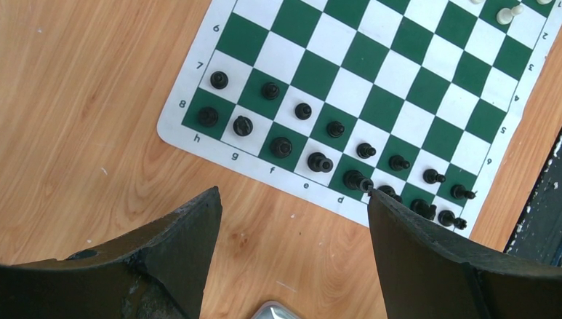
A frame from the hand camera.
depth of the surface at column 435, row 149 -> I'd say 316 millimetres.
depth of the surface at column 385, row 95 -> I'd say 306 millimetres.
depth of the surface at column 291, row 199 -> I'd say 305 millimetres.
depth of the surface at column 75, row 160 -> I'd say 281 millimetres.
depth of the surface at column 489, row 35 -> I'd say 314 millimetres.
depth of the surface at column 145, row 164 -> I'd say 287 millimetres.
